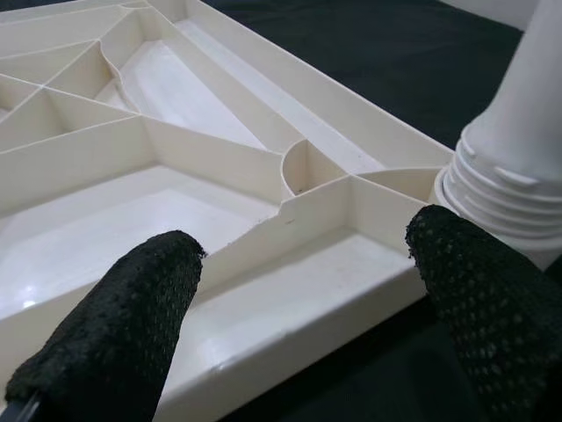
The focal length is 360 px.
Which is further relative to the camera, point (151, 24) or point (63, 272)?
point (151, 24)

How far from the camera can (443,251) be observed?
3.19 inches

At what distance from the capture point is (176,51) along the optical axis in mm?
332

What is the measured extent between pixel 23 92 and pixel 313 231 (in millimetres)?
223

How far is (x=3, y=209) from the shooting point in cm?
19.1

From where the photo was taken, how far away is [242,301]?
14.2cm

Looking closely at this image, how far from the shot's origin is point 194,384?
0.325 feet

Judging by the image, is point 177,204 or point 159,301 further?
point 177,204

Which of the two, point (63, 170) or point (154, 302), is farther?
point (63, 170)

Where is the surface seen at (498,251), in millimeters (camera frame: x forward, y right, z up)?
(72, 44, -8)

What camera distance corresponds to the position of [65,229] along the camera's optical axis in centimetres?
18.4

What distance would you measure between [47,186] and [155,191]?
59 mm

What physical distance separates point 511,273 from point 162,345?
0.070 metres

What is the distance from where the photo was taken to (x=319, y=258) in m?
0.157

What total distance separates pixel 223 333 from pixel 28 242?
0.395 feet

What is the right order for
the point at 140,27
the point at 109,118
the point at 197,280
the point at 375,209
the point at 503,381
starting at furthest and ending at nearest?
the point at 140,27 > the point at 109,118 > the point at 375,209 > the point at 197,280 > the point at 503,381

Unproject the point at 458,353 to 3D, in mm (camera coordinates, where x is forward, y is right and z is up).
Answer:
(75, 37, -30)

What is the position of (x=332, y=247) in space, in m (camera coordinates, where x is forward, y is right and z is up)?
(0.162, 0.022, -0.017)

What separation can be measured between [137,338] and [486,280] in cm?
6.6

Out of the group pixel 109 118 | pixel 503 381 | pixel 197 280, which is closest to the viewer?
pixel 503 381

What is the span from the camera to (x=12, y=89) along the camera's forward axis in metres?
0.242

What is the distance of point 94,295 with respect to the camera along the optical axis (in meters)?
0.064

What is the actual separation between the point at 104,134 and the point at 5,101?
11.3 cm
